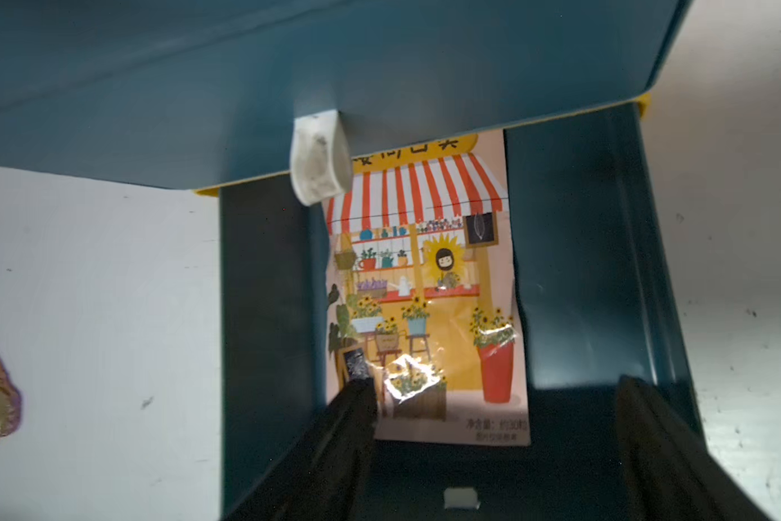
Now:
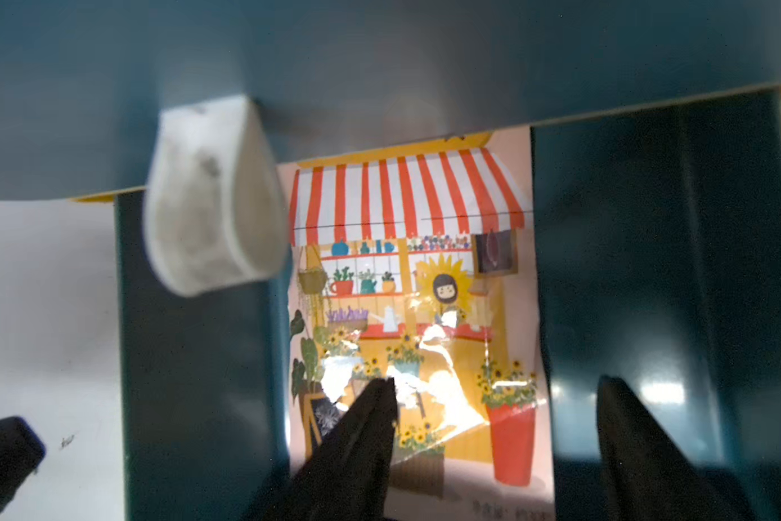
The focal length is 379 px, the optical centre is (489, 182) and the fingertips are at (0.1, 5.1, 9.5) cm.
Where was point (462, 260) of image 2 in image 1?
[457, 236]
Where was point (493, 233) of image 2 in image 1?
[479, 215]
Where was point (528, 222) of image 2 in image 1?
[504, 205]
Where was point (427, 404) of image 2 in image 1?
[432, 349]
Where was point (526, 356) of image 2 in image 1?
[505, 304]
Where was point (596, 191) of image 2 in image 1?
[553, 182]
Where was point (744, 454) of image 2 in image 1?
[669, 374]
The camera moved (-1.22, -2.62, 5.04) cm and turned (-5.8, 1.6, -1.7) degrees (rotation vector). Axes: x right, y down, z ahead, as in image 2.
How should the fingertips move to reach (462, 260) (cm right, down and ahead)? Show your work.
Match in image 1: (457, 236)
Lens distortion: small
Without the rotation = (457, 236) rotated by (5.8, -1.6, 1.7) degrees = (446, 196)
Shift in y = 196 - 260 = -64 px
Pixels from centre = 196 - 182 = 14 px
Depth = (focal length * move down - pixels from centre * move ahead) / shift = (379 * (-2.62) - 14 * 5.04) / (-64) = (-992.98 - 70.56) / (-64) = -1063.54 / (-64) = 16.6 cm
Right of the camera ~ -1.2 cm
Down from the camera ~ 3.2 cm
Offset = (right, down, depth) - fingertips = (-1.2, 3.2, 16.6) - (0.1, 5.1, 9.5) = (-1.3, -1.9, 7.1) cm
If I closed now, would that point be between the fingertips? no
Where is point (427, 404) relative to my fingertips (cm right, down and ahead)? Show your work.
Match in image 1: (432, 349)
Lens distortion: small
Without the rotation = (432, 349) rotated by (5.8, -1.6, 1.7) degrees = (419, 304)
Shift in y = 304 - 404 = -100 px
Pixels from centre = 304 - 182 = 122 px
Depth = (focal length * move down - pixels from centre * move ahead) / shift = (379 * (-2.62) - 122 * 5.04) / (-100) = (-992.98 - 614.88) / (-100) = -1607.86 / (-100) = 16.1 cm
Right of the camera ~ -2.6 cm
Down from the camera ~ 8.8 cm
Offset = (right, down, depth) - fingertips = (-2.6, 8.8, 16.1) - (0.1, 5.1, 9.5) = (-2.7, 3.7, 6.6) cm
If I closed now, would that point be between the fingertips? no
